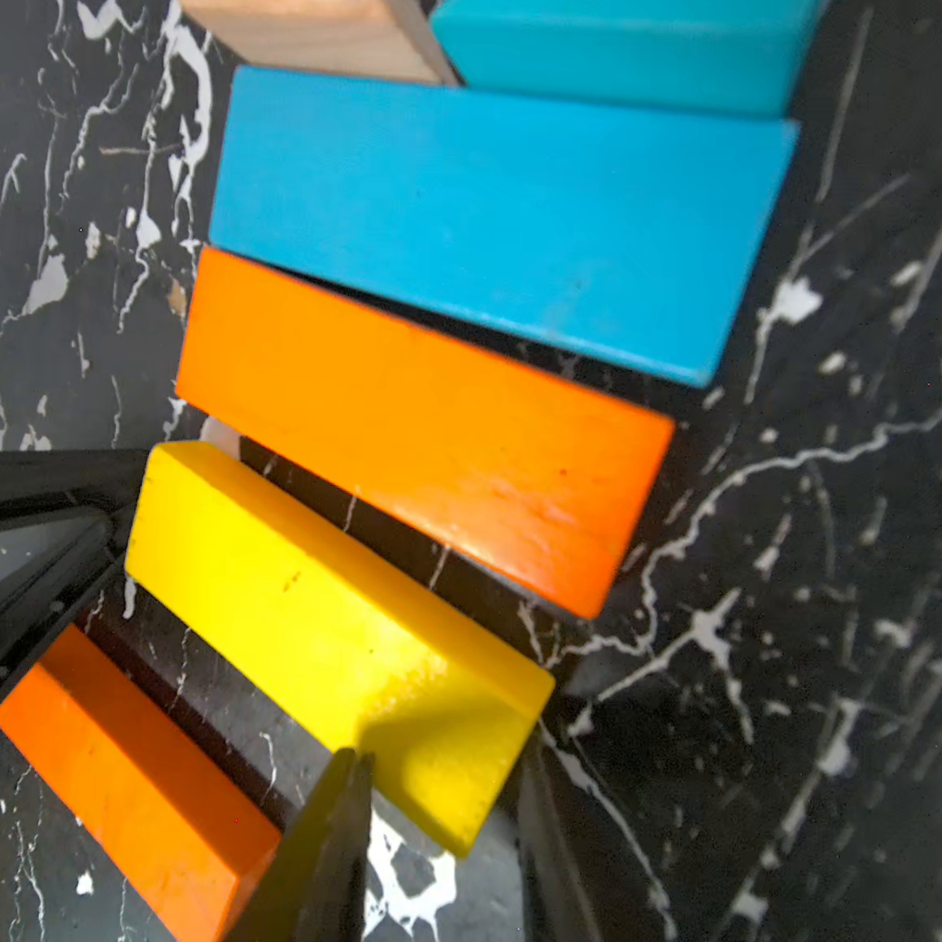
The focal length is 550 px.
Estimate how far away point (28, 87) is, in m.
0.147
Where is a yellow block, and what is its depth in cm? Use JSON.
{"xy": [395, 679], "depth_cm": 8.6}
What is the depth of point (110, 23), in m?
0.131
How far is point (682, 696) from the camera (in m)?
0.086
